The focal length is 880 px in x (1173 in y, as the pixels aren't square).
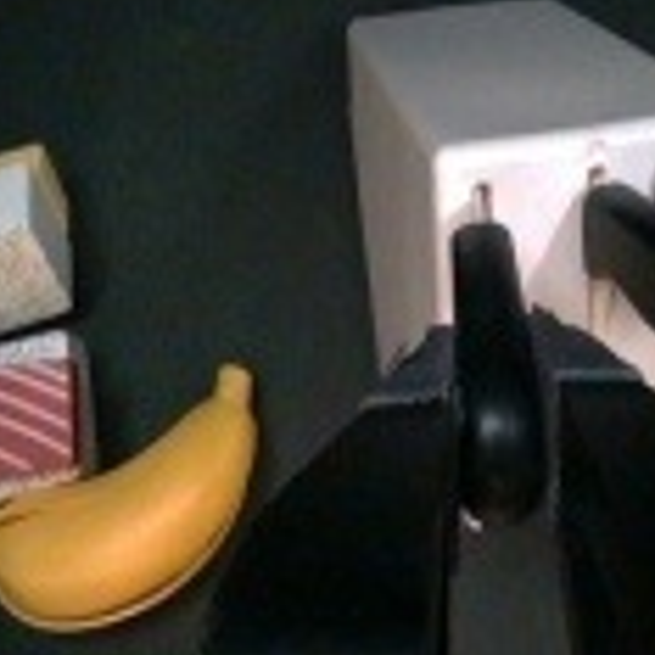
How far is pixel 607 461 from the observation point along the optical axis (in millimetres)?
92

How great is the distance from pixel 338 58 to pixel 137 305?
0.318 feet

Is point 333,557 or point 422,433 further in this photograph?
point 422,433

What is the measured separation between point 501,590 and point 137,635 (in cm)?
12.0

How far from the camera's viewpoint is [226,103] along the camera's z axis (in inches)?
12.70

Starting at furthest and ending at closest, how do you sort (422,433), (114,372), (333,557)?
(114,372) > (422,433) > (333,557)

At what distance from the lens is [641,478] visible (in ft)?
0.291

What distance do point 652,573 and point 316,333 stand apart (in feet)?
0.780

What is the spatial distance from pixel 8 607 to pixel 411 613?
248mm

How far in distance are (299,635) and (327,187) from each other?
249 mm

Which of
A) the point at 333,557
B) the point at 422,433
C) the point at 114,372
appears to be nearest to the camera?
the point at 333,557

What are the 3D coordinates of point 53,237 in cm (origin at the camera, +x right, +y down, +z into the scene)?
(-8.7, -2.2, 29.8)

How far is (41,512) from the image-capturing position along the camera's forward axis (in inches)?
11.33

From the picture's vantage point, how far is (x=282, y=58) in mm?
323

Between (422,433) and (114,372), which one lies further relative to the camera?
(114,372)

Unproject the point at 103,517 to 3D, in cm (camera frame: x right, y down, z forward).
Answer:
(-6.7, 4.3, 28.3)

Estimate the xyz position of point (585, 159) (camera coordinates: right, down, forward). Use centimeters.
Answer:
(4.9, -2.4, 16.3)

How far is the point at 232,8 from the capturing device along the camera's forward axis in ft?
1.074

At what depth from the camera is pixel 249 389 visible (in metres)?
0.298

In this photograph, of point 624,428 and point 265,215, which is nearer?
point 624,428

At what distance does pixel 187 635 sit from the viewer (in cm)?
29.9

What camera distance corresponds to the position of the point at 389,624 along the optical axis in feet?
0.241

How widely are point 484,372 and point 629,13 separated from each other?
237 mm
